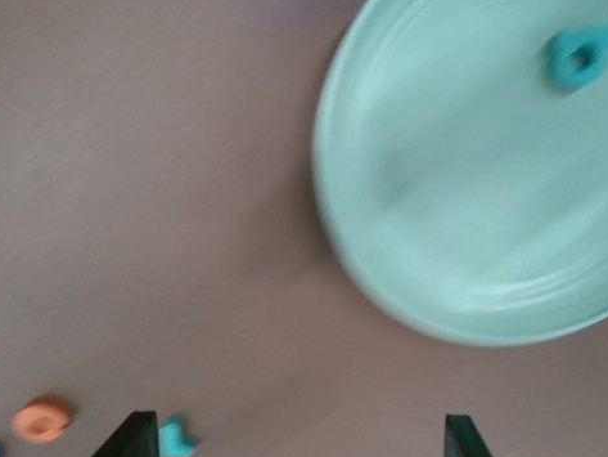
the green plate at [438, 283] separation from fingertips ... 4.8 inches.
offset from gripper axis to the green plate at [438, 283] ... 2.5 inches right, 1.1 inches up.
